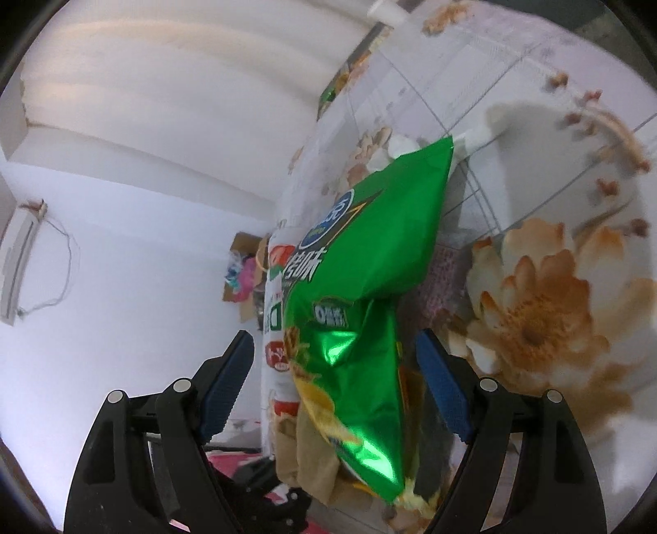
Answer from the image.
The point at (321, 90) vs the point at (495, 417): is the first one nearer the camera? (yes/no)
No.
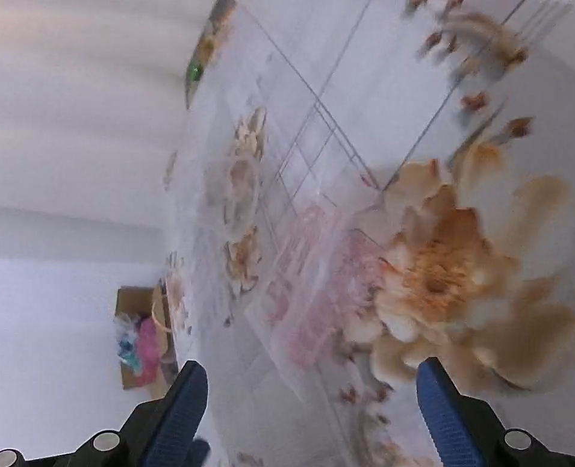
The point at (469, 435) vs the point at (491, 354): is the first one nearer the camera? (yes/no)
Yes.
